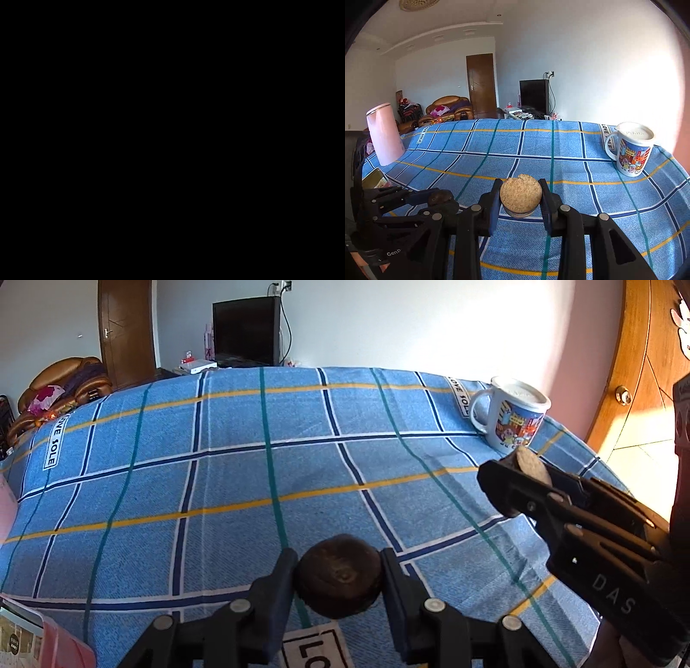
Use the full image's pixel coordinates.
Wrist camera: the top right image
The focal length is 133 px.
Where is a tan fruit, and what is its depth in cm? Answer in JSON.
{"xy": [520, 195], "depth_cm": 9.5}
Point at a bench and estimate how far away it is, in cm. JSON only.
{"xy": [560, 146], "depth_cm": 30.9}
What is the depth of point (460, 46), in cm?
299.5
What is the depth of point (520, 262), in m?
0.109
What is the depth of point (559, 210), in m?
0.075
